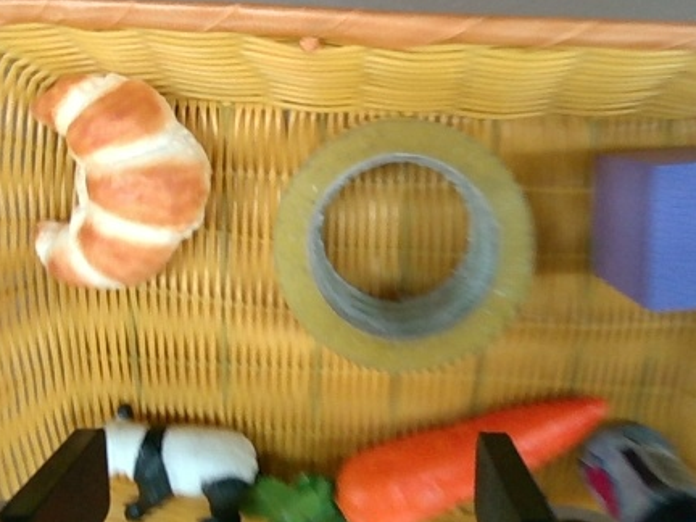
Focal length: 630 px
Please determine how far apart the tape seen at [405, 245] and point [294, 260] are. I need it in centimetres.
about 7.3 cm
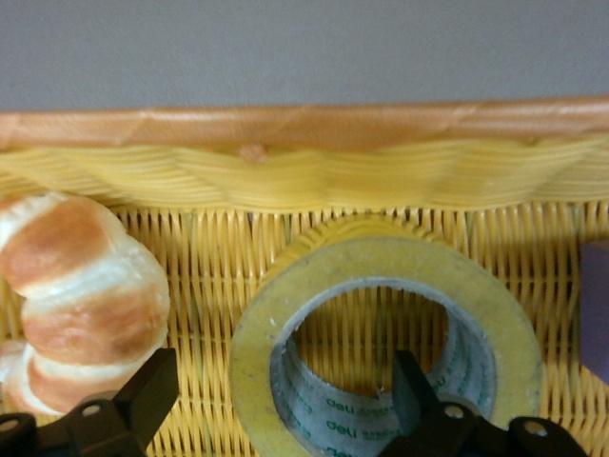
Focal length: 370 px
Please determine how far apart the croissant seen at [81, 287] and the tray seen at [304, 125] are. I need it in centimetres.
about 10.0 cm
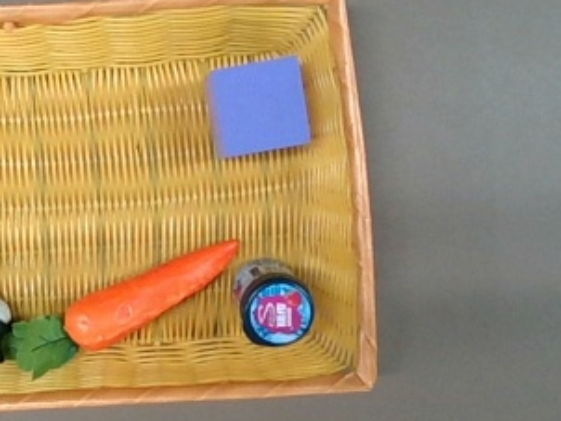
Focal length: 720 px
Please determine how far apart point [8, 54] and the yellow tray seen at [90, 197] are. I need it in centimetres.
about 12.1 cm
